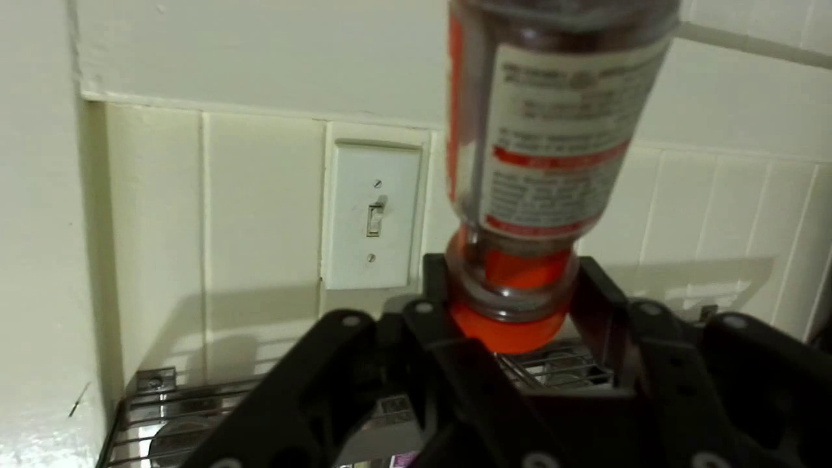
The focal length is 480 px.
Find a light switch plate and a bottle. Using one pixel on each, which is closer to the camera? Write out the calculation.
Light switch plate: pixel (374, 153), depth ≈ 35.2 cm
Bottle: pixel (556, 59), depth ≈ 8.5 cm
Depths: 8.5 < 35.2
Closer to the camera: bottle
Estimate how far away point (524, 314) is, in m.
0.138
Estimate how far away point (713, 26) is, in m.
0.437
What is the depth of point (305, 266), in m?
0.357
